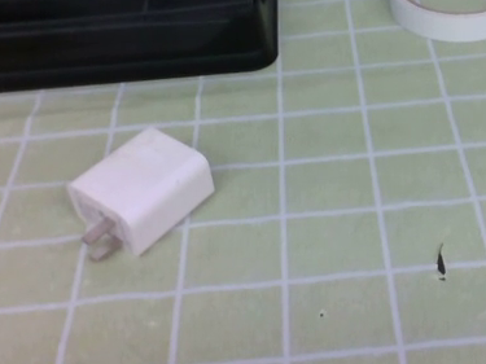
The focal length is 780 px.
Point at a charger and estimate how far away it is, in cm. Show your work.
Pixel: (140, 191)
Opposite edges: (84, 233), (199, 151)
Apparent span = √((199 − 84)² + (233 − 151)²) = 141 px
Physical span ≈ 6.6 cm
Depth = focal length × physical span ÷ apparent span = 780 × 6.6 ÷ 141 = 36.5 cm
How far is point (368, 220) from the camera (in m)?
0.391
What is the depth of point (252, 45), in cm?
47.8
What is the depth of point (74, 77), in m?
0.473
